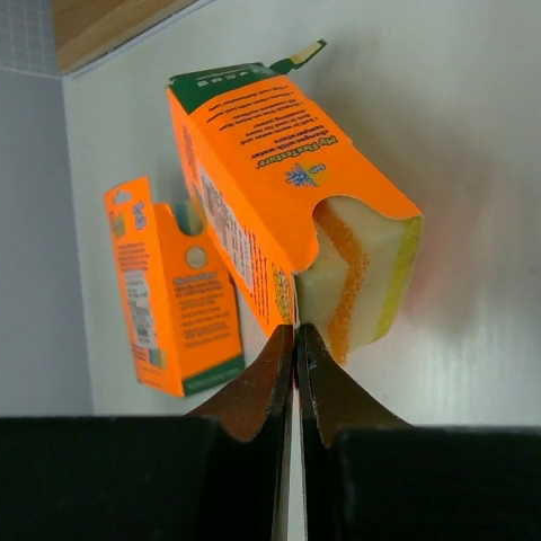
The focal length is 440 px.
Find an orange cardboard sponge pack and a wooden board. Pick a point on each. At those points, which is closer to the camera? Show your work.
Orange cardboard sponge pack: pixel (316, 236), depth ≈ 12.6 cm
Wooden board: pixel (90, 27), depth ≈ 36.4 cm
Depths: 12.6 < 36.4
Answer: orange cardboard sponge pack
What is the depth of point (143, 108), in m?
0.33
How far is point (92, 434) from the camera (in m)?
0.03
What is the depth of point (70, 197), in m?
0.54
